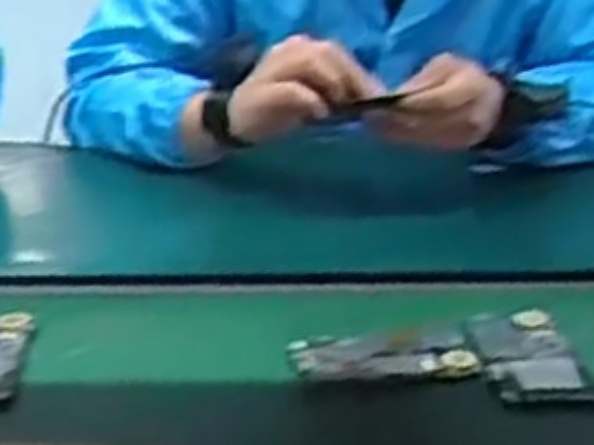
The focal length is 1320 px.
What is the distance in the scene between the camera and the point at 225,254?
1.474m

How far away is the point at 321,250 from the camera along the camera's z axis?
1.409m

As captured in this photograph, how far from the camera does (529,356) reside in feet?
3.102

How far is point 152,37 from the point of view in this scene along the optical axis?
1364 millimetres

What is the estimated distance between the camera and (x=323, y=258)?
1411mm

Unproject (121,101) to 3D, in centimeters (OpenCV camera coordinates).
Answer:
(-17.6, -12.2, 131.5)

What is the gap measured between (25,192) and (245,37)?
1.260 feet

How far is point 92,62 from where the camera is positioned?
136.4cm

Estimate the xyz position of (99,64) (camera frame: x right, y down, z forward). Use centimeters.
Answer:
(-20.5, -16.5, 135.8)

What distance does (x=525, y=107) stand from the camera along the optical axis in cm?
123.6

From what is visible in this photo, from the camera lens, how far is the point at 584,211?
151.9cm

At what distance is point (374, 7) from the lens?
4.312 feet

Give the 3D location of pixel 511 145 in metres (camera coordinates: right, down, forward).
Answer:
(0.202, -0.073, 1.295)

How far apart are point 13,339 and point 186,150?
373 millimetres
